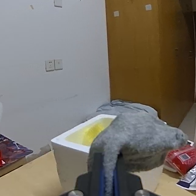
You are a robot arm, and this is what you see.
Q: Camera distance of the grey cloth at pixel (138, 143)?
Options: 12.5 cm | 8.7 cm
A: 12.5 cm
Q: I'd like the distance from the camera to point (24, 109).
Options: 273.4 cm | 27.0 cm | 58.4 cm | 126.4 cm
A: 126.4 cm
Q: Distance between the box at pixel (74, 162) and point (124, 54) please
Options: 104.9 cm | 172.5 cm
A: 172.5 cm
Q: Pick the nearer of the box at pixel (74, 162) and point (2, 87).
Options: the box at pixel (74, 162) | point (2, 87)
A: the box at pixel (74, 162)
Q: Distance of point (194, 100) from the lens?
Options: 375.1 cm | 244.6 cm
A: 375.1 cm
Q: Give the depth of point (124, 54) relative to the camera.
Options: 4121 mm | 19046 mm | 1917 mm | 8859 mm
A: 1917 mm
